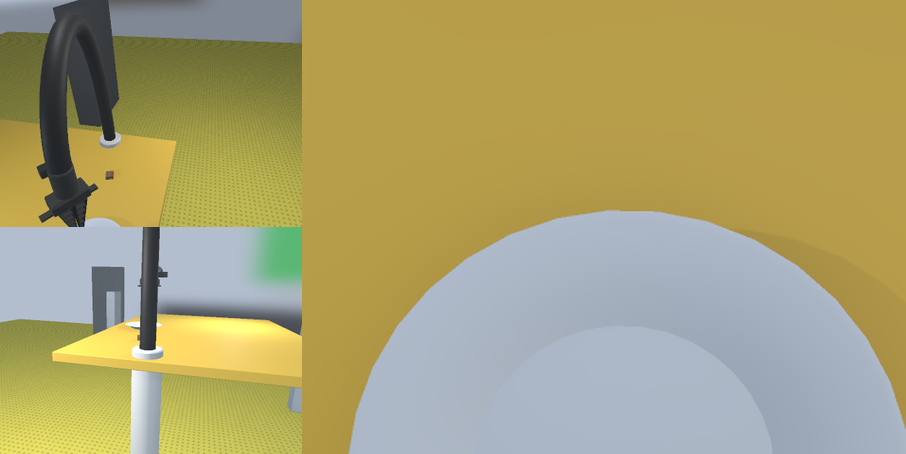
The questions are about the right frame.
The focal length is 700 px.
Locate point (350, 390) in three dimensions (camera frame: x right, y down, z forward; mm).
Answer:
(-86, 55, 232)

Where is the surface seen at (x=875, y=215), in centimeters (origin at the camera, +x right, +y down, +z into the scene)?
(8.8, -0.4, 23.3)

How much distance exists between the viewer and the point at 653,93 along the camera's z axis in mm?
229

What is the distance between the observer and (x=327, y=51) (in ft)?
0.739

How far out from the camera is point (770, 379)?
227 mm

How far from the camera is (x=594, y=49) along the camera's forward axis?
0.747 ft

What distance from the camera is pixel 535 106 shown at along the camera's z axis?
22.8 centimetres

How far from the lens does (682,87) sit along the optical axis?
0.229 meters

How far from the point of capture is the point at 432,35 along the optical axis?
22.6 centimetres

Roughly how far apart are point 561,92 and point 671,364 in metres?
0.096

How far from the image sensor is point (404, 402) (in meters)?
0.218

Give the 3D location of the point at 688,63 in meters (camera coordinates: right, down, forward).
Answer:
(0.027, -0.053, 0.229)

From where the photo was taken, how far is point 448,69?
0.744ft
